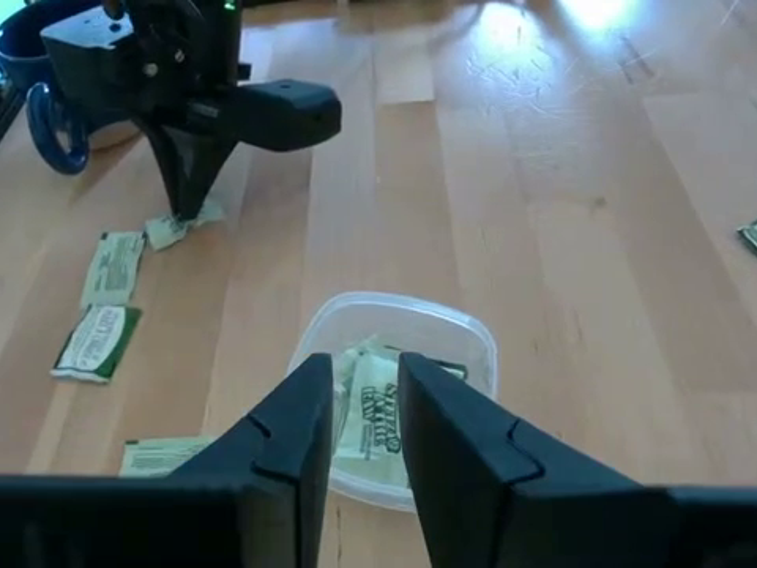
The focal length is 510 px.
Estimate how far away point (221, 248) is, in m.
0.345
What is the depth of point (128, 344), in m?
0.309
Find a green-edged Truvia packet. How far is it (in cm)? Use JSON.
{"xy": [98, 340], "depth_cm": 31.1}
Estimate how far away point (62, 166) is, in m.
0.363
